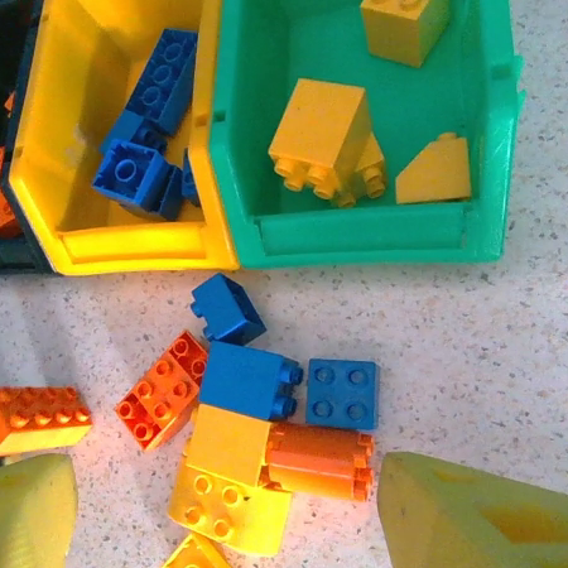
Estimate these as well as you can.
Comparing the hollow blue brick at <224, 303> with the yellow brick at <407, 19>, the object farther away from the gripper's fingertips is the yellow brick.
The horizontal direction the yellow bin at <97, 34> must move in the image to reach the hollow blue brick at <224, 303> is right.
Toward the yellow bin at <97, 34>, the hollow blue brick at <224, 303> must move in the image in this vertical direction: up.
